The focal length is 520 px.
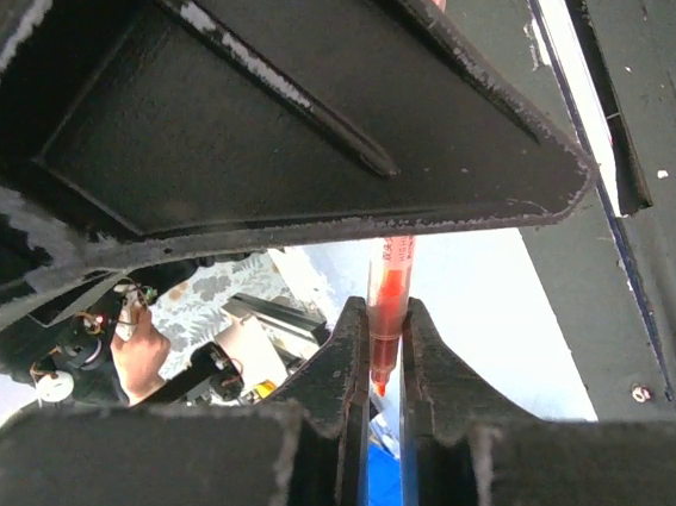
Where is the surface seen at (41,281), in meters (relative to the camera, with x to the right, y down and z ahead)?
(-0.041, 0.004, 0.076)

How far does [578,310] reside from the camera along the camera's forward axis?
0.876ft

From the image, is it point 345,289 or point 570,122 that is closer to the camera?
point 570,122

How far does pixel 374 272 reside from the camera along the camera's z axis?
0.380 feet

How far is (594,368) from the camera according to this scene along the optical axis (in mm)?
280

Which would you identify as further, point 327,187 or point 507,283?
point 507,283

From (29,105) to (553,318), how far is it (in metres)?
0.280

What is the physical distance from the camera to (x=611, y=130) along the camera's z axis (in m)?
0.198

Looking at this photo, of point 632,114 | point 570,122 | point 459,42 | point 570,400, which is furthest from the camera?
point 570,400

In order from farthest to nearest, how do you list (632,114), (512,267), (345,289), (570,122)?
(345,289) > (512,267) > (570,122) > (632,114)

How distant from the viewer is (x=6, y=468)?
0.035 meters

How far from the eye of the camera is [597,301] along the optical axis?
0.827ft

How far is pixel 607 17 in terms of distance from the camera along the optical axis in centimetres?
17.6

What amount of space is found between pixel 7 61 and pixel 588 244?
0.237m

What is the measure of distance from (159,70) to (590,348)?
270mm

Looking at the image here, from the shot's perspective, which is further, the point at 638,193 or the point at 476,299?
the point at 476,299

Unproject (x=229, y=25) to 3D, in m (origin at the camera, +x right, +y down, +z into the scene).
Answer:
(-0.016, -0.034, 0.077)

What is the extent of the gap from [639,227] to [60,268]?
21.7 cm

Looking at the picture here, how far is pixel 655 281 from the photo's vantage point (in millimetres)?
218

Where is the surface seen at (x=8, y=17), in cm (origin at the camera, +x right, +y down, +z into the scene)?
(-3.9, -2.8, 6.5)

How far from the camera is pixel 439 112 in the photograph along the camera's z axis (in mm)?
80

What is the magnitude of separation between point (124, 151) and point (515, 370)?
332mm
